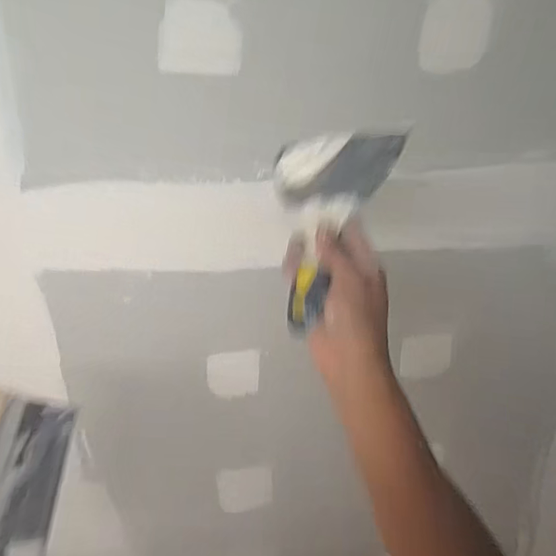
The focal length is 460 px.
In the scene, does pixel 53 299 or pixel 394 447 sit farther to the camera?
pixel 53 299

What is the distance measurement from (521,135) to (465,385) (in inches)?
20.86

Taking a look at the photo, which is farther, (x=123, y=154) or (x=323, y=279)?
(x=123, y=154)

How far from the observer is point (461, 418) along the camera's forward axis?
1.022 meters

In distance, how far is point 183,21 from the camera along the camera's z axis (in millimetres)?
698

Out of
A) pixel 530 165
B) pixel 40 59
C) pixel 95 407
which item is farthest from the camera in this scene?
pixel 95 407

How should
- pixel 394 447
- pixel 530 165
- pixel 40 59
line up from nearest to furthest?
1. pixel 394 447
2. pixel 40 59
3. pixel 530 165

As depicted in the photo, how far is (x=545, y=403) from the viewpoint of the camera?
3.171 ft

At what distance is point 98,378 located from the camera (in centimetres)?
89.9

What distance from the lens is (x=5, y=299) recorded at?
2.655ft

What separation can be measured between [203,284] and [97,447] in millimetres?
423

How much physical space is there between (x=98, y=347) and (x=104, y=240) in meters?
0.218

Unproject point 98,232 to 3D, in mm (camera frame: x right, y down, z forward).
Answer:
(-311, -79, 787)

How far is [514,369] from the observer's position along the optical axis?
38.64 inches

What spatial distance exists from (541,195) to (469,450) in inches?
22.53

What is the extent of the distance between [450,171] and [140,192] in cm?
57.3

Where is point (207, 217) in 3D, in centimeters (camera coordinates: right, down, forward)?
(-12.3, -10.5, 79.4)

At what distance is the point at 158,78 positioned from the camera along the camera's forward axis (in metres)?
0.722

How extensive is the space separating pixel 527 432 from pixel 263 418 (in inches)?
22.60

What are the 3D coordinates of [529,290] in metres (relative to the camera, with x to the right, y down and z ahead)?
(0.515, 0.025, 0.934)

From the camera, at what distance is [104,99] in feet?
2.360

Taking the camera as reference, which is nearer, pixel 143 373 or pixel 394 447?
pixel 394 447

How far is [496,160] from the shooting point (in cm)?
81.9
